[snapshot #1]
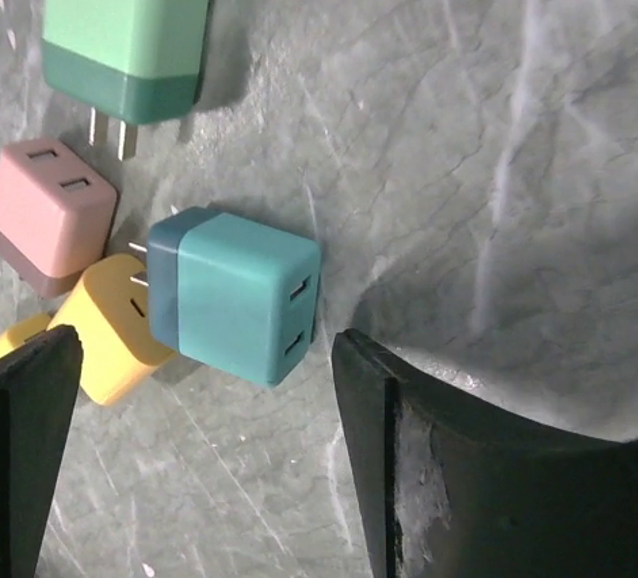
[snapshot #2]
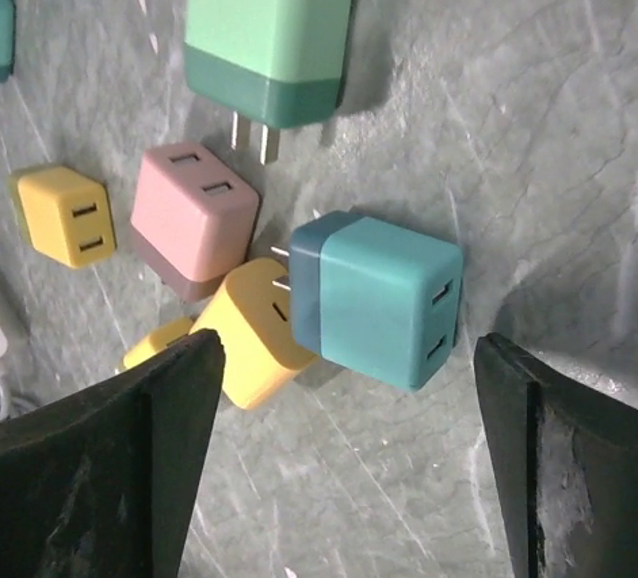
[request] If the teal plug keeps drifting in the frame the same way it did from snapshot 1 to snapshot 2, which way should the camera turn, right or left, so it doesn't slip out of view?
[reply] Right.
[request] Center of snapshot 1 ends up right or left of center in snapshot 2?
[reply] Right.
